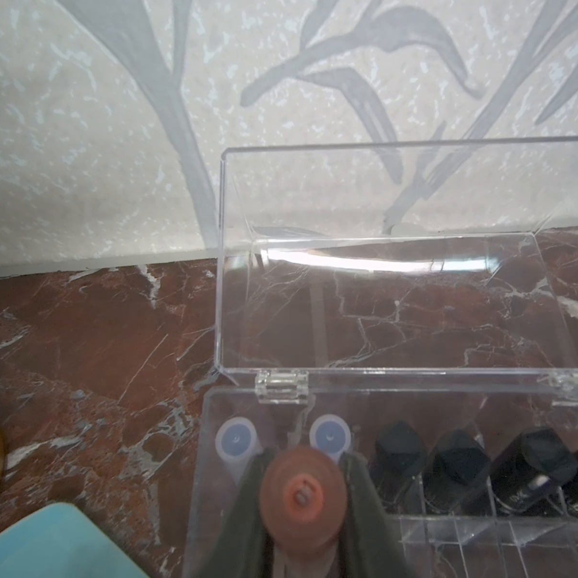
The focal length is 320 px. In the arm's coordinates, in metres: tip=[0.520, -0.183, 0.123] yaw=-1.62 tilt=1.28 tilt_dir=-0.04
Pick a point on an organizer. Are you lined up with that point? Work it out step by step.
Organizer: pixel (571, 541)
Spot straight below the gripper: (311, 552)
Error right in the image ≈ 0.137 m
Error up in the image ≈ 0.003 m
Image right, in the arm's axes = (cos(yaw), sin(yaw)) = (cos(-1.62), sin(-1.62)) = (-0.049, -0.999)
Image up, in the arm's axes = (-sin(yaw), cos(yaw)) = (0.999, -0.049)
Move = error right * image right + error up * image up = 0.137 * (-0.049, -0.999) + 0.003 * (0.999, -0.049) = (-0.004, -0.137) m
Target = tip + move = (0.520, -0.183) + (-0.004, -0.137) = (0.516, -0.320) m
Length of the move = sqrt((-0.004)^2 + (-0.137)^2) = 0.137 m
Lined up (within 0.02 m)? 0.137 >= 0.02, so no
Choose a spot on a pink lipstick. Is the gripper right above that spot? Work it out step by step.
Pink lipstick: pixel (301, 493)
Spot straight below the gripper: (311, 552)
Error right in the image ≈ 0.001 m
Error up in the image ≈ -0.014 m (as if seen from straight overhead; perspective puts the point's pixel above the landing spot)
Image right, in the arm's axes = (cos(yaw), sin(yaw)) = (cos(-1.62), sin(-1.62)) = (-0.049, -0.999)
Image up, in the arm's axes = (-sin(yaw), cos(yaw)) = (0.999, -0.049)
Move = error right * image right + error up * image up = 0.001 * (-0.049, -0.999) + (-0.014) * (0.999, -0.049) = (-0.014, 0.000) m
Target = tip + move = (0.520, -0.183) + (-0.014, 0.000) = (0.506, -0.183) m
Length of the move = sqrt((-0.014)^2 + 0.000^2) = 0.014 m
Lined up (within 0.02 m)? 0.014 < 0.02, so yes
